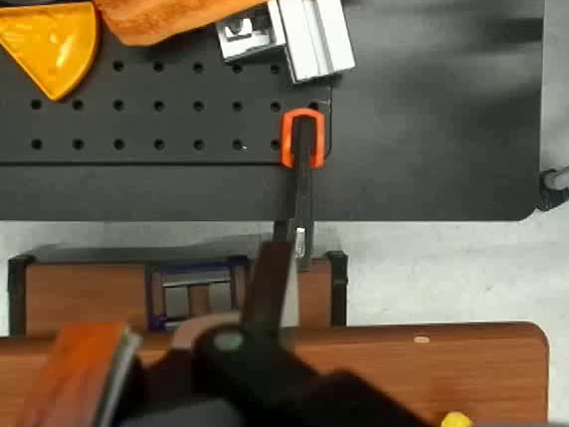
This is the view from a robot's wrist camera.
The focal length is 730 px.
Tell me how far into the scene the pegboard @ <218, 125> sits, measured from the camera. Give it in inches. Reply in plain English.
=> Measured from the camera, the pegboard @ <218, 125> is 19.1 in away.
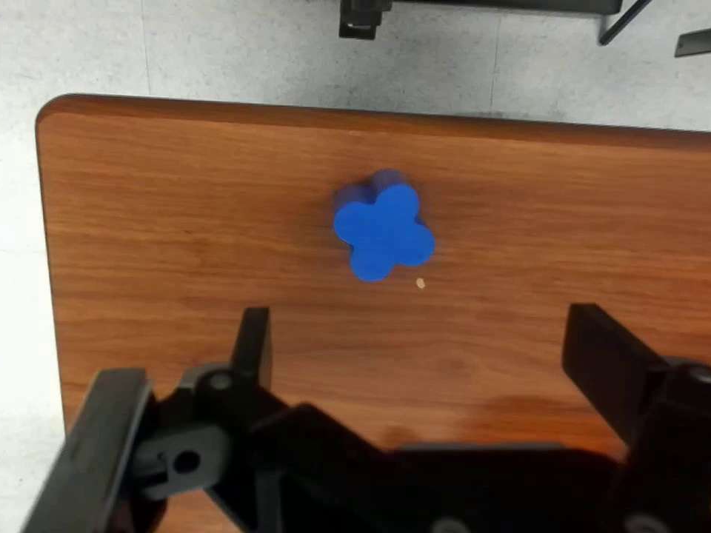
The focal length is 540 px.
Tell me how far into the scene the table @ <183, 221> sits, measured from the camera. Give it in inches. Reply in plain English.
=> Measured from the camera, the table @ <183, 221> is 10.4 in away.
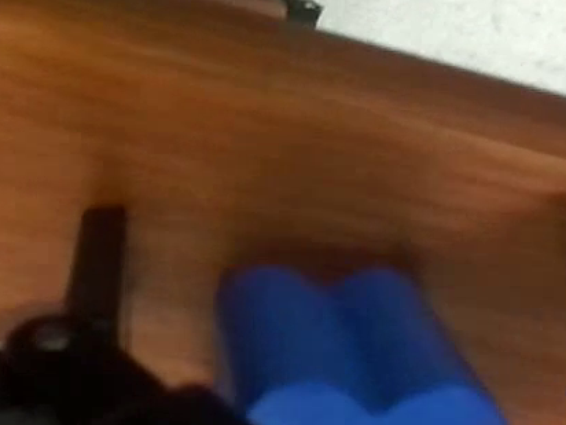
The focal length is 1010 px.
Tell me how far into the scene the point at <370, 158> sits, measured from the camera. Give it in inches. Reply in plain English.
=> Measured from the camera, the point at <370, 158> is 6.2 in away.
